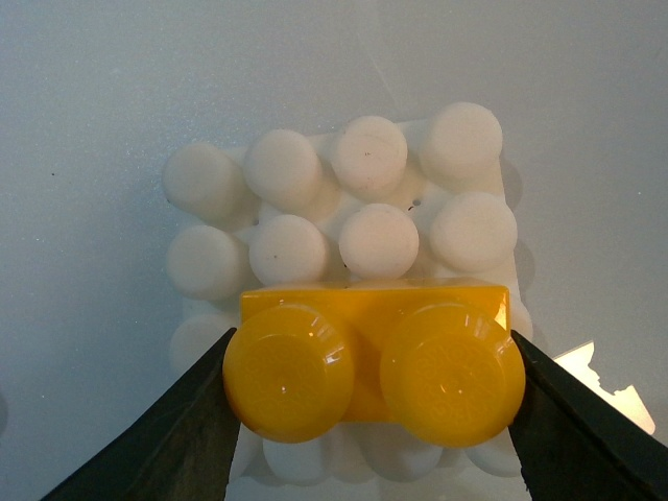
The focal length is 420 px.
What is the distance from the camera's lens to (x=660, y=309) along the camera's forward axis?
0.14 metres

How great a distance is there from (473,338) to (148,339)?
140 millimetres

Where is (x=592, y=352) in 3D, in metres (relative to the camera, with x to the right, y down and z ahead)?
(0.090, 0.033, 0.144)

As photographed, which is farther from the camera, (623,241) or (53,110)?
(53,110)

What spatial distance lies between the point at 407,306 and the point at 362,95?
108mm

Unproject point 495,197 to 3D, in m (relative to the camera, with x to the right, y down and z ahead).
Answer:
(0.050, -0.018, 0.128)

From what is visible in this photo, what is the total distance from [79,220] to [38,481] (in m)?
0.11

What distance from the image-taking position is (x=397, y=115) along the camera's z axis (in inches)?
6.42

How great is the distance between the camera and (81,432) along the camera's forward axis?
0.17 m

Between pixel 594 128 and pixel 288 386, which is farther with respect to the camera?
pixel 594 128

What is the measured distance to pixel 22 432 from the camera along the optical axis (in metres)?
0.17

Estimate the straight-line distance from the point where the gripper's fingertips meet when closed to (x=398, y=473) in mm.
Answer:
49

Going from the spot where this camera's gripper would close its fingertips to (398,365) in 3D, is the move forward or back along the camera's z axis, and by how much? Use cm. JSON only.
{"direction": "back", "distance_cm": 2.6}

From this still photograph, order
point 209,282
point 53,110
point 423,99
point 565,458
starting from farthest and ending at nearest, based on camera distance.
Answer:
point 53,110
point 423,99
point 209,282
point 565,458

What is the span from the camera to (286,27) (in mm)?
175

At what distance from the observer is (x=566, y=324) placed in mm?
146

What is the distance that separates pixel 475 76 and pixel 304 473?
0.504 feet

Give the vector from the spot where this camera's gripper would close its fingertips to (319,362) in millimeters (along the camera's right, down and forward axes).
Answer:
(-11, -2, -25)

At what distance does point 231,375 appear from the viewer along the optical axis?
80 millimetres

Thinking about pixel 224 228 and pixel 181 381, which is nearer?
pixel 181 381

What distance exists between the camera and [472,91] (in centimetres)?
16.0

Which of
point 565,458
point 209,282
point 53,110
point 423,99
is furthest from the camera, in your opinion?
point 53,110

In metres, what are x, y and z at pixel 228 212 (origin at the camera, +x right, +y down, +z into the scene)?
(-0.038, -0.016, 0.150)

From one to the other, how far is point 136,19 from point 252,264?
0.447 ft

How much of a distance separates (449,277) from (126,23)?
18.1 cm

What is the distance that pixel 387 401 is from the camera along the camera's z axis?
3.08 inches

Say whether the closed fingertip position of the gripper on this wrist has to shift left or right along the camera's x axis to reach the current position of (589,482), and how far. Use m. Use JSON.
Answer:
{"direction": "right", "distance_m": 0.034}
